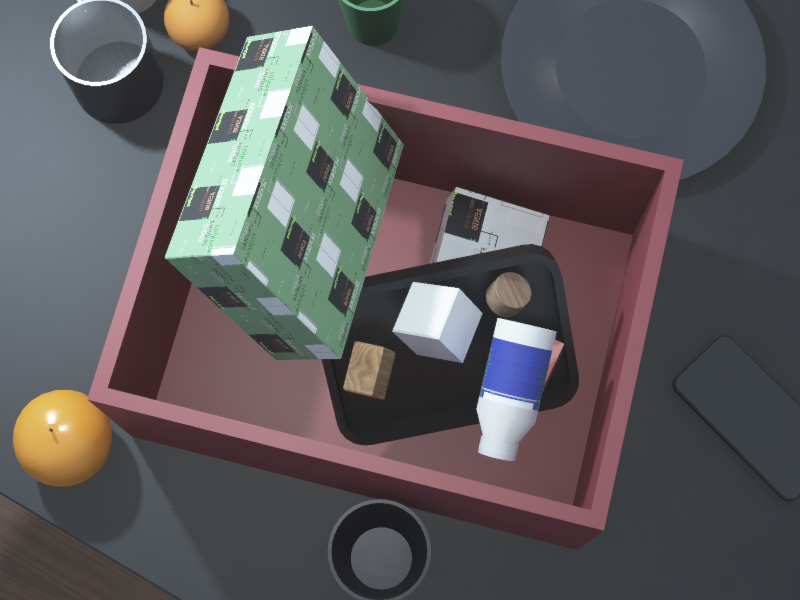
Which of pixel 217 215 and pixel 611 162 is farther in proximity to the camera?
pixel 611 162

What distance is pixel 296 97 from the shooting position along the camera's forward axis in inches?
40.28

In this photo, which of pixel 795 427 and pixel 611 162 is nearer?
pixel 611 162

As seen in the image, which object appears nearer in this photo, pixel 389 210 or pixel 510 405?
pixel 510 405

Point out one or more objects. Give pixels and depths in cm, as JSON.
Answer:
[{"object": "cube", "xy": [437, 321], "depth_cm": 106.8}, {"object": "phone", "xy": [746, 412], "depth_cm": 120.2}]

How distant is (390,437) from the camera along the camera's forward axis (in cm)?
114.9

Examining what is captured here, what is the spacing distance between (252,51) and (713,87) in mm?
461

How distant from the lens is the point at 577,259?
1245mm

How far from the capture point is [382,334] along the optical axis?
1140mm

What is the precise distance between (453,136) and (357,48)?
0.22 metres

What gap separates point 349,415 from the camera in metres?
1.17

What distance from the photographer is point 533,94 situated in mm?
1277

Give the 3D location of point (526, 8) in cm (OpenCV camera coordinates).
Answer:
(11.9, -27.4, 129.6)

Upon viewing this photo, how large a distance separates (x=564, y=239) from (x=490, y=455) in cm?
26.9

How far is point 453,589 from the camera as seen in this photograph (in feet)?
3.85

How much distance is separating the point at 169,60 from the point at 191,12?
0.215 ft

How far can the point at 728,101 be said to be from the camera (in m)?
1.27

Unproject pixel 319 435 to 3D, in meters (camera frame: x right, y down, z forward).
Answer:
(-0.070, 0.118, 1.206)
